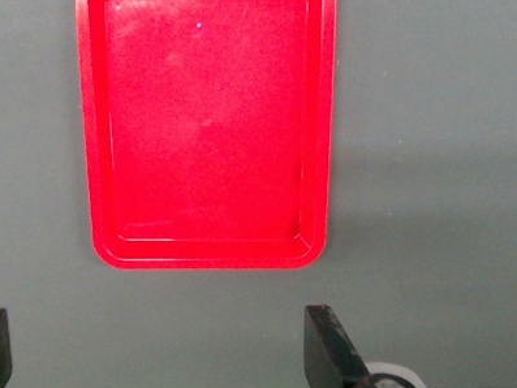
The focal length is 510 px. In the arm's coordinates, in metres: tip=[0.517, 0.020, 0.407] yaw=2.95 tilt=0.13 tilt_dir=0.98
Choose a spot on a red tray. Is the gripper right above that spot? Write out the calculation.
Red tray: at (207, 59)
Going straight down, the gripper lands at: (199, 127)
Error right in the image ≈ 0.011 m
Error up in the image ≈ 0.075 m
Image right, in the arm's axes = (cos(yaw), sin(yaw)) = (cos(2.95), sin(2.95)) = (-0.982, 0.190)
Image up, in the arm's axes = (-sin(yaw), cos(yaw)) = (-0.190, -0.982)
Move = error right × image right + error up × image up = 0.011 × (-0.982, 0.190) + 0.075 × (-0.190, -0.982) = (-0.025, -0.072) m
Target = tip + move = (0.517, 0.020) + (-0.025, -0.072) = (0.492, -0.052) m
Length of the move = √((-0.025)² + (-0.072)²) = 0.076 m
Lined up (within 0.02 m)? 0.076 ≥ 0.02, so no
